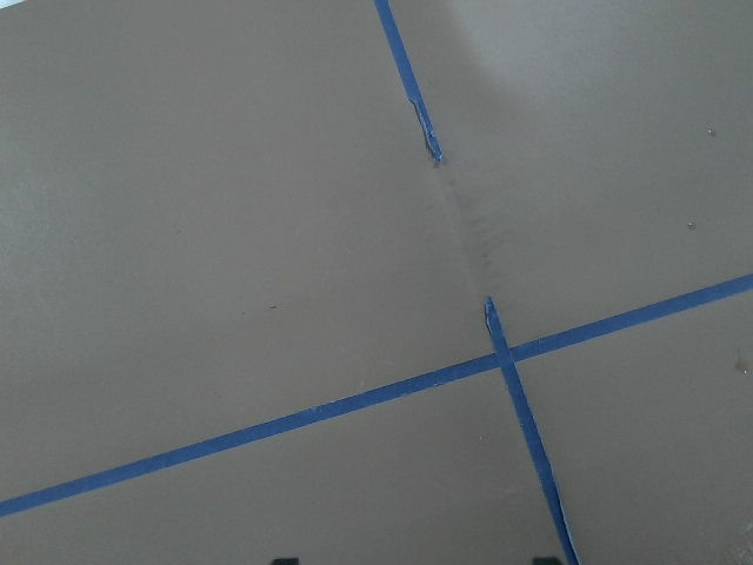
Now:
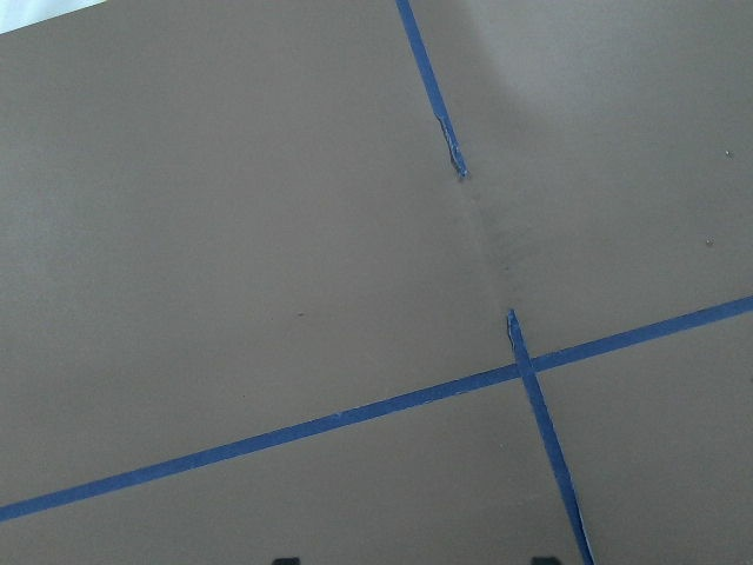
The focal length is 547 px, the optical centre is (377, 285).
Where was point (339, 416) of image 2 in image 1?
[314, 411]
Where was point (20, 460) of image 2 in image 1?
out of view
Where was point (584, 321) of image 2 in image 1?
[564, 309]
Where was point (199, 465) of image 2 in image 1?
[171, 464]
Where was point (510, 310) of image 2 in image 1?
[487, 298]
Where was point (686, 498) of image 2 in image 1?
[670, 488]
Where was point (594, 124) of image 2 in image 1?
[573, 104]
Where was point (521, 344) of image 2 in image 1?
[500, 333]
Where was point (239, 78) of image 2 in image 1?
[206, 64]
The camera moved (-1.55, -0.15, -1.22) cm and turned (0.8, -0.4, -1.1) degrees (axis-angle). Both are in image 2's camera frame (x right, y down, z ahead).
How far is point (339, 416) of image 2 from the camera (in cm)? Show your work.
Same point in image 1: (314, 411)
Lens distortion: small
Without the rotation = (314, 411) rotated by (-0.8, 0.4, 1.1) degrees = (315, 418)
Shift in x = 315 - 339 = -24 px
Pixels from centre = 315 - 377 = -62 px
Depth = (focal length * move right - pixels from centre * move ahead) / shift = (547 * (-1.55) - (-62) * (-1.22)) / (-24) = (-847.85 - 75.64) / (-24) = -923.49 / (-24) = 38.5 cm
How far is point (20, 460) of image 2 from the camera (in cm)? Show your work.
Same point in image 1: out of view, so can't triangulate
Depth ~ 39.8 cm
